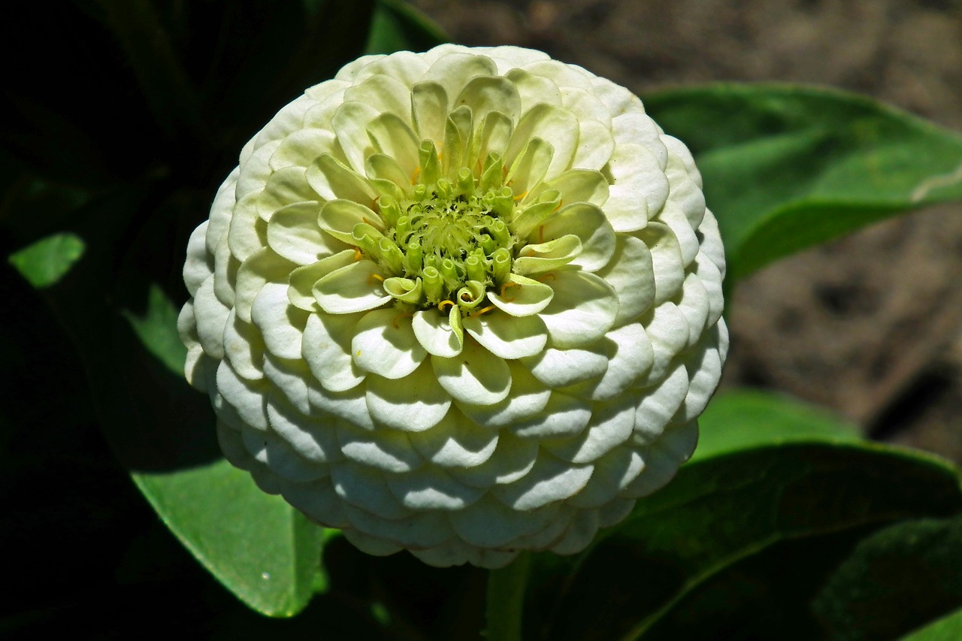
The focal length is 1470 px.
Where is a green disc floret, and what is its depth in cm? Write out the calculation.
Location: (445, 236)
Edge pixels: (387, 288), (506, 185)
Size in the image = √((506 − 387)² + (288 − 185)²) = 157 px
Physical size ≈ 2.1 cm
Depth = focal length × physical size ÷ size in the image = 1470 × 2.1 ÷ 157 = 19.7 cm
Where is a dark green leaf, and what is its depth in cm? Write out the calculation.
Location: (240, 533)
Edge pixels: (136, 473), (313, 589)
Size in the image = √((313 − 136)² + (589 − 473)²) = 212 px
Physical size ≈ 3.4 cm
Depth = focal length × physical size ÷ size in the image = 1470 × 3.4 ÷ 212 = 23.6 cm
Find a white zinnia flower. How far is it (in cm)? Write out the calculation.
Location: (460, 306)
Edge pixels: (179, 322), (718, 287)
Size in the image = √((718 − 179)² + (322 − 287)²) = 540 px
Physical size ≈ 7.1 cm
Depth = focal length × physical size ÷ size in the image = 1470 × 7.1 ÷ 540 = 19.3 cm
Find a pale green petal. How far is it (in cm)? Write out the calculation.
Location: (432, 490)
Edge pixels: (388, 484), (480, 497)
Size in the image = √((480 − 388)² + (497 − 484)²) = 93 px
Physical size ≈ 1.2 cm
Depth = focal length × physical size ÷ size in the image = 1470 × 1.2 ÷ 93 = 19.0 cm
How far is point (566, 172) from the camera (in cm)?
19.7
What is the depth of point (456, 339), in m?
0.19
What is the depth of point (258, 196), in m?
0.20
